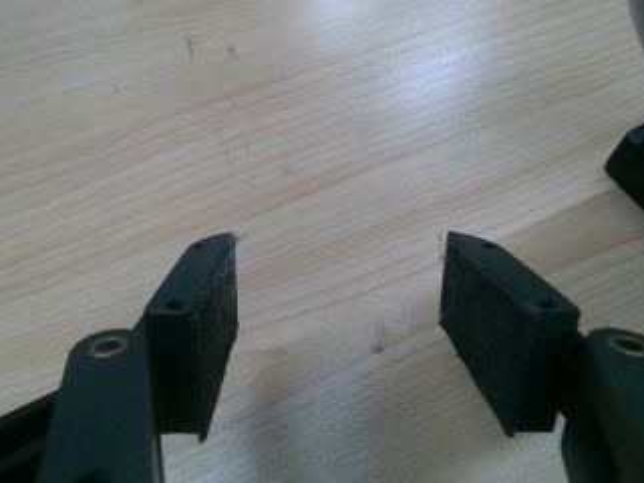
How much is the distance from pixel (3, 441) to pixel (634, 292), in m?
0.159 meters

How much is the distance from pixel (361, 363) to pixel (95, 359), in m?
0.082 meters

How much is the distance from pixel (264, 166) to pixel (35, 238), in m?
0.096 meters

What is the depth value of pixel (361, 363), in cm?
12.9 centimeters

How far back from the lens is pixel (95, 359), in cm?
6.2 centimeters

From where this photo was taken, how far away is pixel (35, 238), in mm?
166 millimeters

